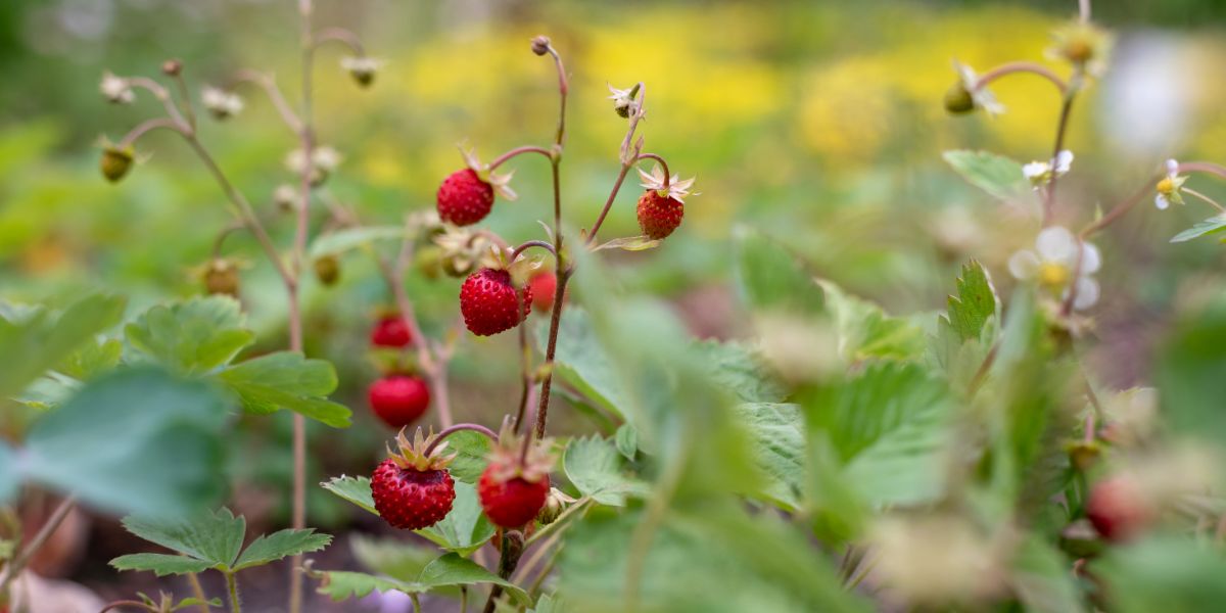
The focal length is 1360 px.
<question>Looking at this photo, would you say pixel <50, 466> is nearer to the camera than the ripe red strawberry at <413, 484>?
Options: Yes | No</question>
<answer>Yes</answer>
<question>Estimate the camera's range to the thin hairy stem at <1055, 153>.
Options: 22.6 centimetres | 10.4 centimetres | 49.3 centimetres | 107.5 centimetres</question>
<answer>22.6 centimetres</answer>
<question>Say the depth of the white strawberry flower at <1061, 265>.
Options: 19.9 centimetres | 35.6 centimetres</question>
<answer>19.9 centimetres</answer>
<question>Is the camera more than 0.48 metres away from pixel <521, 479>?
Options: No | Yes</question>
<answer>No</answer>
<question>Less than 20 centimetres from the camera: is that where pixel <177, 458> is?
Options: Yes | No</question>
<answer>Yes</answer>
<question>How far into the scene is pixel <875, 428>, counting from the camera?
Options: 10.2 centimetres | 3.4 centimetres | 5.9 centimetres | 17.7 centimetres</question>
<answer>17.7 centimetres</answer>
